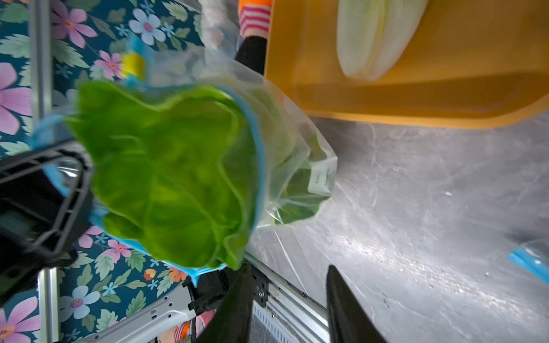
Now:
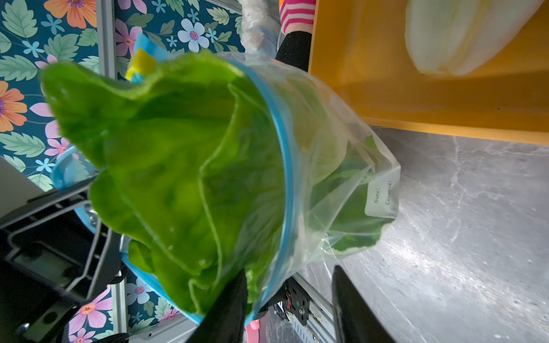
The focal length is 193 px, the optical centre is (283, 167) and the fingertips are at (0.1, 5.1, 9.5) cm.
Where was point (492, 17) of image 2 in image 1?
[385, 40]
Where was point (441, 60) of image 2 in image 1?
[358, 69]
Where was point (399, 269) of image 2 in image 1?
[339, 236]
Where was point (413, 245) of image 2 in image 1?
[348, 214]
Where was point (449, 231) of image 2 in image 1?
[371, 198]
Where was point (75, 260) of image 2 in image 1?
[43, 217]
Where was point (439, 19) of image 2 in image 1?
[355, 40]
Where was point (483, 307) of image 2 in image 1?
[392, 251]
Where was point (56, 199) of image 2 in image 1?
[31, 156]
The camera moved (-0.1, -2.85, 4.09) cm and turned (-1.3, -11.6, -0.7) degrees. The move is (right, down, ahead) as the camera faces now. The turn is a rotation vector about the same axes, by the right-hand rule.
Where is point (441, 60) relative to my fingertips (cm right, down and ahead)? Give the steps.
Match in image 1: (358, 69)
Lens distortion: small
Without the rotation = (358, 69) rotated by (1.3, 11.6, 0.7) degrees = (410, 53)
Disparity in x = 410 - 441 = -31 px
Pixels from centre = 410 - 283 = 127 px
Depth = (focal length · move right - pixels from centre · move ahead) / disparity = (193 · (-0.1) - 127 · 4.09) / (-31) = (-19.3 - 519.43) / (-31) = -538.73 / (-31) = 17.4 cm
Right of the camera ≈ 14.3 cm
Down from the camera ≈ -9.0 cm
From the fingertips = (right, down, depth) - fingertips = (14.3, -9.0, 17.4) - (0.1, 5.1, 9.5) = (14.2, -14.1, 7.9) cm
Between the fingers? no
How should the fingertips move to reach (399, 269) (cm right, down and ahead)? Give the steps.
Match in image 1: (339, 236)
Lens distortion: small
Without the rotation = (339, 236) rotated by (1.3, 11.6, 0.7) degrees = (383, 238)
Disparity in y = 238 - 269 = -31 px
Pixels from centre = 238 - 167 = 71 px
Depth = (focal length · move down - pixels from centre · move ahead) / disparity = (193 · (-2.85) - 71 · 4.09) / (-31) = (-550.05 - 290.39) / (-31) = -840.44 / (-31) = 27.1 cm
Right of the camera ≈ 16.3 cm
Down from the camera ≈ 13.5 cm
From the fingertips = (right, down, depth) - fingertips = (16.3, 13.5, 27.1) - (0.1, 5.1, 9.5) = (16.2, 8.4, 17.6) cm
Between the fingers? no
